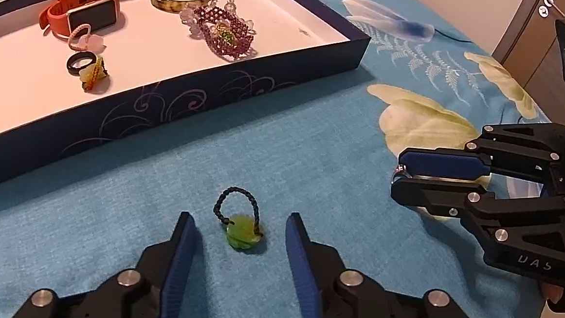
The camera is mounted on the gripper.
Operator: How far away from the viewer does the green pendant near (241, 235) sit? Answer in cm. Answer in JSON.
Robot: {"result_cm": 12.3}
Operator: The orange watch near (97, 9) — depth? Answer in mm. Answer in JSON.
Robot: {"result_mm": 199}
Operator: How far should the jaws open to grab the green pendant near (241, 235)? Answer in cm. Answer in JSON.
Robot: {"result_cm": 1.3}
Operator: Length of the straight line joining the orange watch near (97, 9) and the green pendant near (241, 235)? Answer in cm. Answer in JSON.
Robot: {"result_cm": 19.9}
